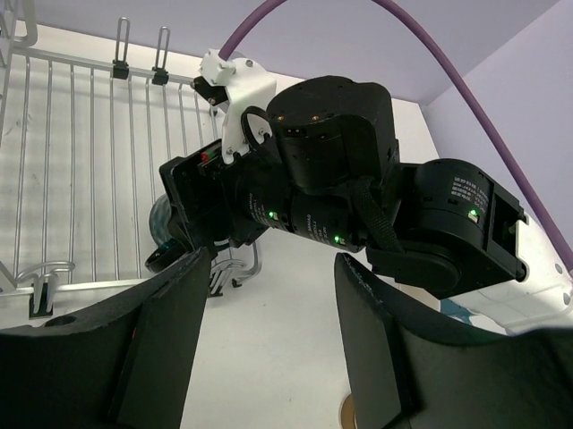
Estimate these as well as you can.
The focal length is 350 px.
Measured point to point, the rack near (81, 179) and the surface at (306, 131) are 39cm apart.
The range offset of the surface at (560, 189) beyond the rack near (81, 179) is 24cm.
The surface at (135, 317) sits 8cm from the camera.
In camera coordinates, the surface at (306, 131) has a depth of 19cm.
